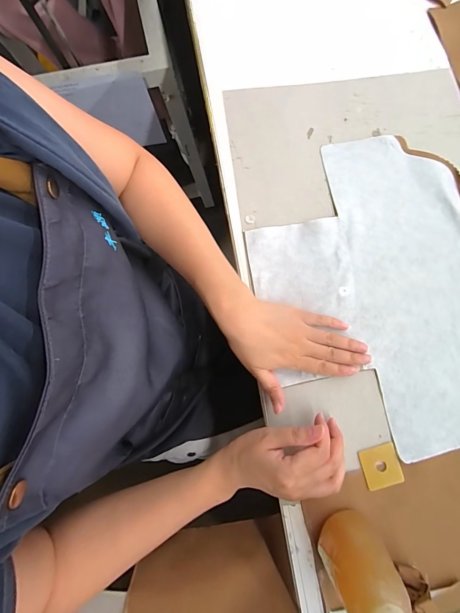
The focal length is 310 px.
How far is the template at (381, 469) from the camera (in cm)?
36.2
